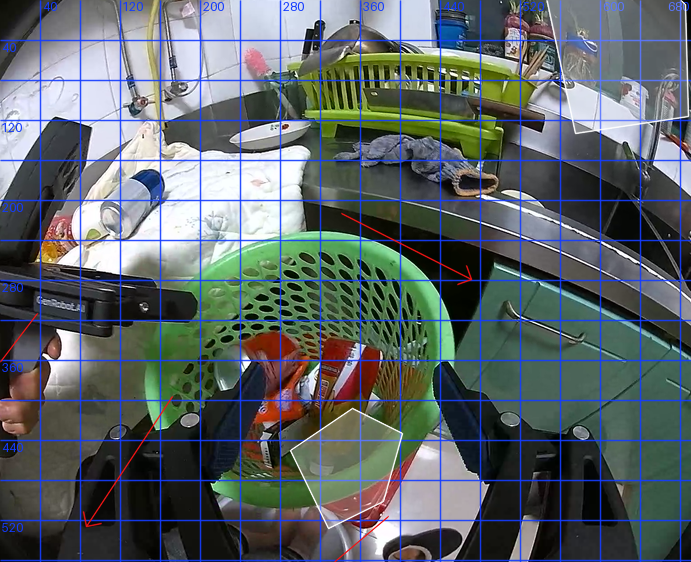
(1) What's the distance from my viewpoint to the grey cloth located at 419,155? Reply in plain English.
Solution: Close to 12.4 inches.
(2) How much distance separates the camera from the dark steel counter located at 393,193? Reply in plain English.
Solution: About 12.2 inches.
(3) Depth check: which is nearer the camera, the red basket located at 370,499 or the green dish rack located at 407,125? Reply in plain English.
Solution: The red basket sits closer.
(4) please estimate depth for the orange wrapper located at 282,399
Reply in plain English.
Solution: The orange wrapper located at 282,399 sits about 11.6 inches away.
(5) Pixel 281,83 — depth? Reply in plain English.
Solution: That's 24.0 inches.
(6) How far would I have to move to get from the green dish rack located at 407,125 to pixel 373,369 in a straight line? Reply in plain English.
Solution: Best guess: 16.0 inches.
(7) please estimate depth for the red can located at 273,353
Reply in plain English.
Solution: About 11.8 inches from the camera.
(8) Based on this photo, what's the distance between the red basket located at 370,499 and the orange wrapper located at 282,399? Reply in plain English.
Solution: 8.0 inches or so.
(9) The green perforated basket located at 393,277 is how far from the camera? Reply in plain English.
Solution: Its depth is about 10.7 inches.
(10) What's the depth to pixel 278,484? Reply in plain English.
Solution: Depth: 5.2 inches.
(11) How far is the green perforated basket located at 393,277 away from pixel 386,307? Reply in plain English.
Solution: Just about 1.7 inches.
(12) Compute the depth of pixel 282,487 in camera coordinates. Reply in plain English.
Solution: Estimated at 5.0 inches.
